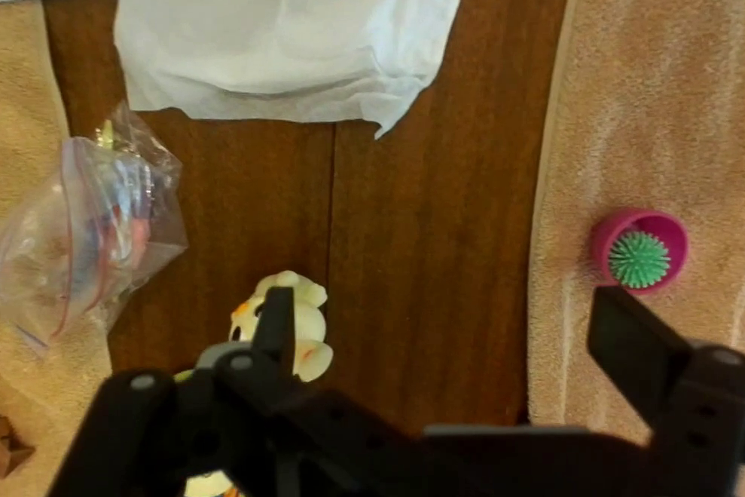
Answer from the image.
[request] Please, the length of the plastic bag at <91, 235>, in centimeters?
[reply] Roughly 13.7 centimeters.
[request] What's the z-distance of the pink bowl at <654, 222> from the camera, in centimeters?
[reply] Roughly 36.3 centimeters.
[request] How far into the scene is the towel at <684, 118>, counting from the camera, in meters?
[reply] Roughly 0.366 meters.
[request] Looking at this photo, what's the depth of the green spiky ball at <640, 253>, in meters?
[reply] Roughly 0.365 meters.
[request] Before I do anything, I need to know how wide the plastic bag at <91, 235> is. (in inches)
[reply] Roughly 3.3 inches.
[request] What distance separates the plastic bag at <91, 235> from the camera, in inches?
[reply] Roughly 12.7 inches.
